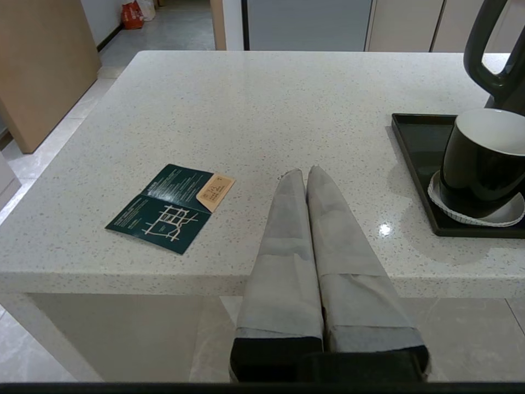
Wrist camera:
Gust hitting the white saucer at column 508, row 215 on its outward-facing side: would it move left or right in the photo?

Left

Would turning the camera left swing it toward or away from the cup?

Away from

